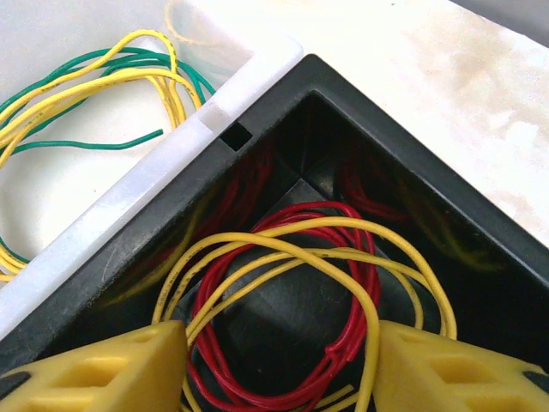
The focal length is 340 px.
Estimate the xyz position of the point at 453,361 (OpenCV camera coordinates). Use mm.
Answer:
(38, 33, 71)

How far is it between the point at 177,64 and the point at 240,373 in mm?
146

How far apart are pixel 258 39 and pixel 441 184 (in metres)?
0.070

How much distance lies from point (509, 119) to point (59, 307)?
21.4cm

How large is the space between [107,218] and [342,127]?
0.071 m

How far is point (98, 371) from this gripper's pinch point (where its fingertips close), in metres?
0.044

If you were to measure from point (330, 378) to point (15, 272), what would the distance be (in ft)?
0.462

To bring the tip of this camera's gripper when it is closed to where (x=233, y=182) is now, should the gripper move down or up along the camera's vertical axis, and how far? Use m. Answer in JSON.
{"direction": "up", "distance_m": 0.044}

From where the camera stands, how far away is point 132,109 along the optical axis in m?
0.182

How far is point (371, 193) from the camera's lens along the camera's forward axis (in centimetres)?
12.3

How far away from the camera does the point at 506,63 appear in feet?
0.603

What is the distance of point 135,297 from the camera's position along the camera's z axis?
10.7 cm

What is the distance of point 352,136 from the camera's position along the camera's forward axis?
10.1 cm

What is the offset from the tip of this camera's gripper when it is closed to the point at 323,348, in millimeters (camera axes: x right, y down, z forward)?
(22, 28, 59)

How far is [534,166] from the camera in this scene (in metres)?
0.171

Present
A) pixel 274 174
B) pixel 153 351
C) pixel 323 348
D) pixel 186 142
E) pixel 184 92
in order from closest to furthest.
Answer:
pixel 153 351
pixel 186 142
pixel 274 174
pixel 323 348
pixel 184 92

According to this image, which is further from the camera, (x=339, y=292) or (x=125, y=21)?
(x=125, y=21)

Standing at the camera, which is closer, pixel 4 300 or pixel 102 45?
pixel 4 300

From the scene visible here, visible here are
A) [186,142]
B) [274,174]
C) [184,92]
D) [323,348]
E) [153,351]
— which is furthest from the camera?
[184,92]

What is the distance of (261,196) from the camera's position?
5.35 inches

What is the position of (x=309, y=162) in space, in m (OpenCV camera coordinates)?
(0.015, -0.020, 0.143)

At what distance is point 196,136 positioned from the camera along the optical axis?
3.71 inches

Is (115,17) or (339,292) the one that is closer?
(339,292)

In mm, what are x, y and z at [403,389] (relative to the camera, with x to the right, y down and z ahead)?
(27, 37, 69)

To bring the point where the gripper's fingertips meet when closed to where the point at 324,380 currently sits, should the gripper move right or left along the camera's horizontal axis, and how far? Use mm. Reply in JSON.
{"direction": "right", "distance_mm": 20}

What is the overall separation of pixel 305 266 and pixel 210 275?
0.148 ft

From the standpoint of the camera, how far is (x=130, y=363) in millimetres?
68
